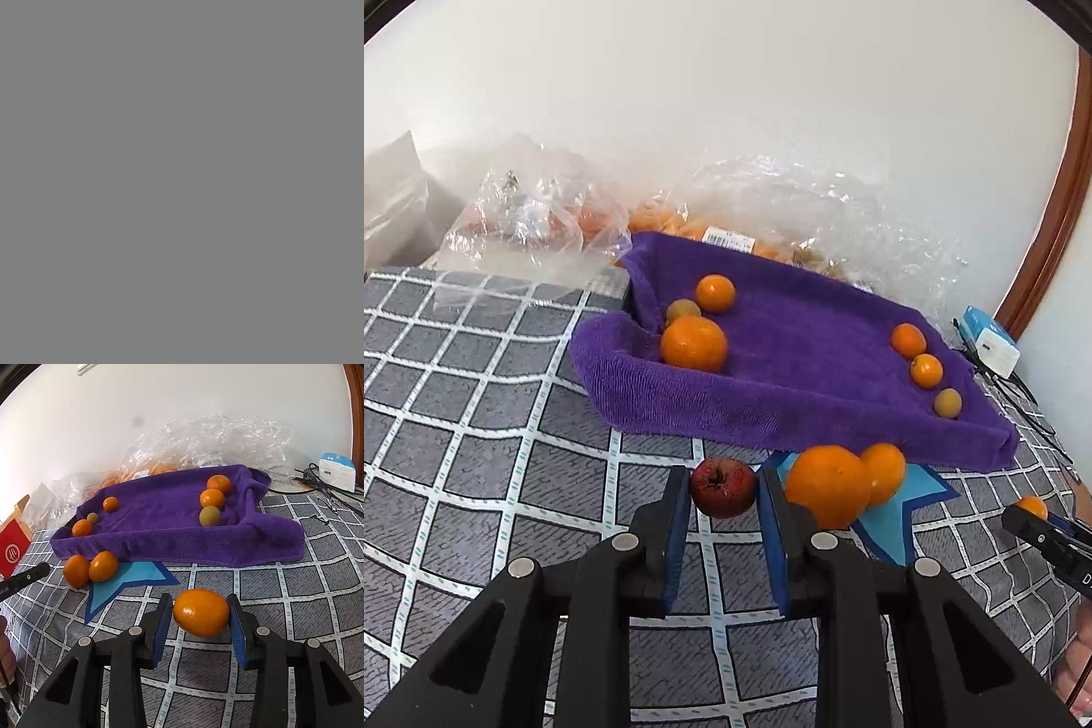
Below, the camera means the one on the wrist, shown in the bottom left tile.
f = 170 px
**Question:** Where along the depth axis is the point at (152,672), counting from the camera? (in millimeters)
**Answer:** Around 102mm.

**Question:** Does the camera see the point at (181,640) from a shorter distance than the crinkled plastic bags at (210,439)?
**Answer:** Yes.

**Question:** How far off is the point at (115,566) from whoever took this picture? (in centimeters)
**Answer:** I'd say 19.1cm.

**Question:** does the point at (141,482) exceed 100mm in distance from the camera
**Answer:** Yes.

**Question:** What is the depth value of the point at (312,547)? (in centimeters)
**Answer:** Roughly 14.8cm from the viewpoint.

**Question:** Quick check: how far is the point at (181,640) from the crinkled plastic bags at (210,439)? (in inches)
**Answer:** Looks like 16.2in.

